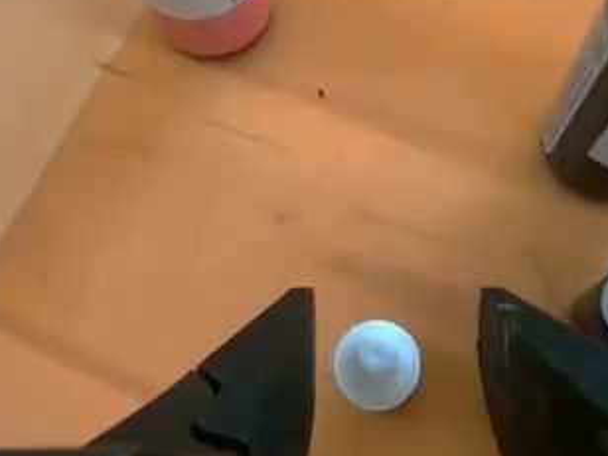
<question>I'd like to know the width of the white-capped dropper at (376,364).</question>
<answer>The physical width of the white-capped dropper at (376,364) comes out to 0.020 m.</answer>
